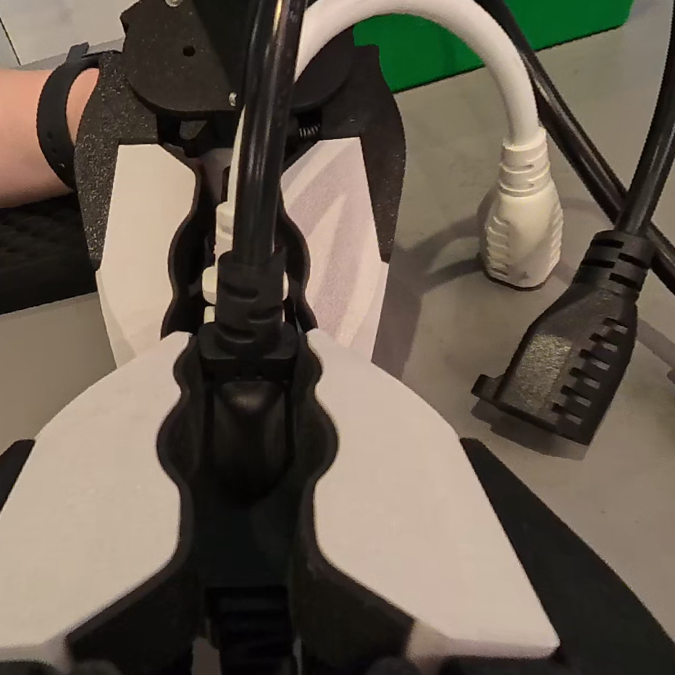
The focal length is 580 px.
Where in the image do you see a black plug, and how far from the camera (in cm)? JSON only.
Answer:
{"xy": [245, 323], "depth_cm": 11.5}

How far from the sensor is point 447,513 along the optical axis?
0.268ft

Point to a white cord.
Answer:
(432,2)

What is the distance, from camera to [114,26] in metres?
2.444

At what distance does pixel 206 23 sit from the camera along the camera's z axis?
0.183 metres

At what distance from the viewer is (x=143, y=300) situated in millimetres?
161

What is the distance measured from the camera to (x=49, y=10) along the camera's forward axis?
234.1 cm

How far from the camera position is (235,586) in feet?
0.407

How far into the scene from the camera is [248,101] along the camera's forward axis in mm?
109

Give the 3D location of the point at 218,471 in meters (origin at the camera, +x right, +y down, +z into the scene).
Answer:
(-0.028, 0.029, 0.125)

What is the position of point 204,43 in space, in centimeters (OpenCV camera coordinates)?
(-4.4, -9.2, 18.1)

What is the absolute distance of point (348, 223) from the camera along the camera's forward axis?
0.576 feet
